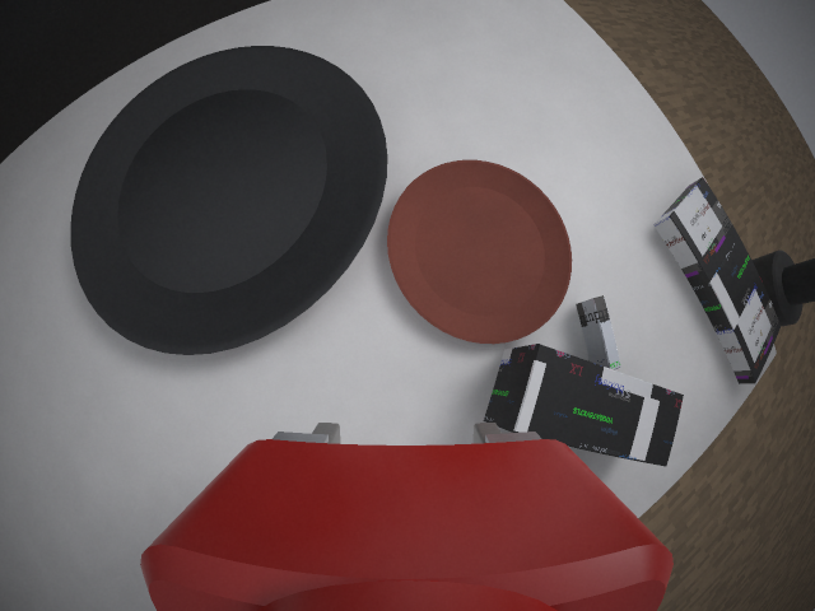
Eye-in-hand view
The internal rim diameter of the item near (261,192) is 24.9cm.
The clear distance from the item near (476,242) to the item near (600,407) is 0.4cm.
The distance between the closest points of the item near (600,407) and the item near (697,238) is 11.6cm.
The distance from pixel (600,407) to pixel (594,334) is 6.4cm.
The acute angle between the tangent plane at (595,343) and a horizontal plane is 90 degrees.
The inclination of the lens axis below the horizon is 78 degrees.
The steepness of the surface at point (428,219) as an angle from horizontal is 1 degree.
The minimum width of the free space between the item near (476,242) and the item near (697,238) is 10.4cm.
